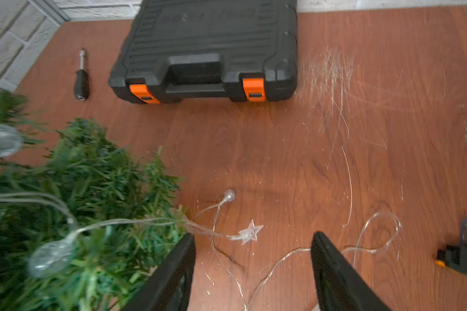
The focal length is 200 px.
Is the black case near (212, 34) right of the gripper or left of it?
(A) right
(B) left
B
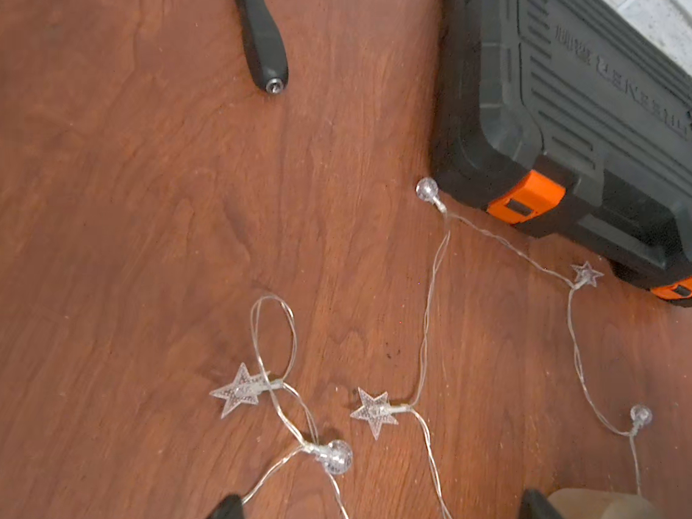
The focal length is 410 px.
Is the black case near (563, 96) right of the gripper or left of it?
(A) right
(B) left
A
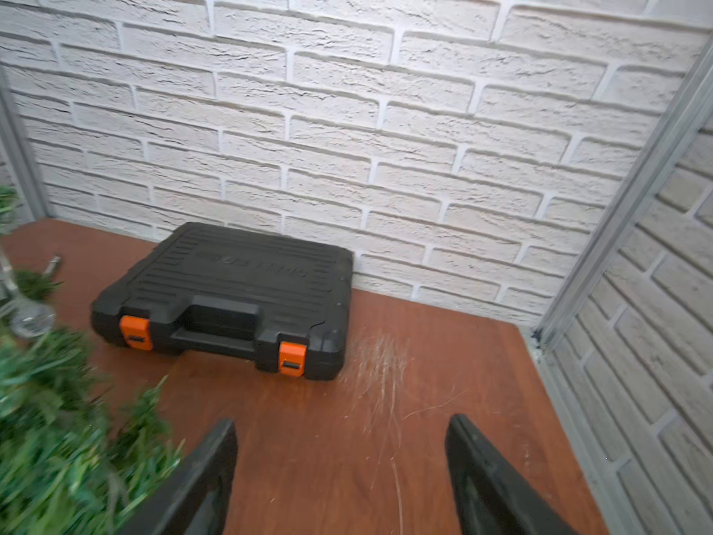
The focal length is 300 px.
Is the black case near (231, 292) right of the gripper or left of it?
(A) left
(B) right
A
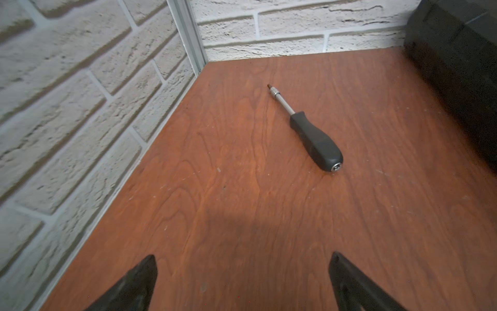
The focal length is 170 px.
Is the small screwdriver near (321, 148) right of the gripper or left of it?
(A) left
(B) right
B
